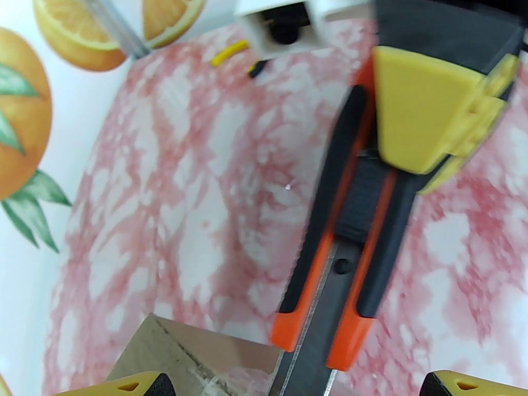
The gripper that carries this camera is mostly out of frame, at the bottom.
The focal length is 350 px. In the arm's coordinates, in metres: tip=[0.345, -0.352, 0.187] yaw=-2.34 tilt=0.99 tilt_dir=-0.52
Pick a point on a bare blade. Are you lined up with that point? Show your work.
Bare blade: pixel (306, 373)
Spot straight below the gripper: (306, 382)
Error right in the image ≈ 0.000 m
Error up in the image ≈ 0.004 m
Image right, in the arm's axes = (cos(yaw), sin(yaw)) = (cos(-2.34), sin(-2.34)) = (-0.696, -0.718)
Image up, in the arm's axes = (-sin(yaw), cos(yaw)) = (0.718, -0.696)
Move = error right × image right + error up × image up = 0.000 × (-0.696, -0.718) + 0.004 × (0.718, -0.696) = (0.003, -0.003) m
Target = tip + move = (0.345, -0.352) + (0.003, -0.003) = (0.348, -0.355) m
Distance to move = √(0.003² + (-0.003)²) = 0.004 m
Lined up (within 0.02 m)? 0.004 < 0.02, so yes
